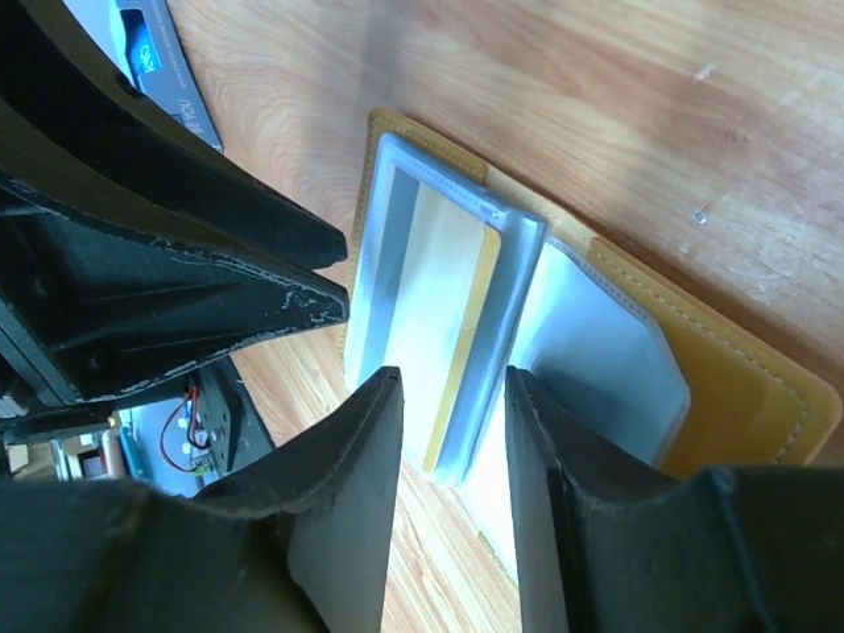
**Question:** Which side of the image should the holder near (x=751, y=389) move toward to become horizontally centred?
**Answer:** left

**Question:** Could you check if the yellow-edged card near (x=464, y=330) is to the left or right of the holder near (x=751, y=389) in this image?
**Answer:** left

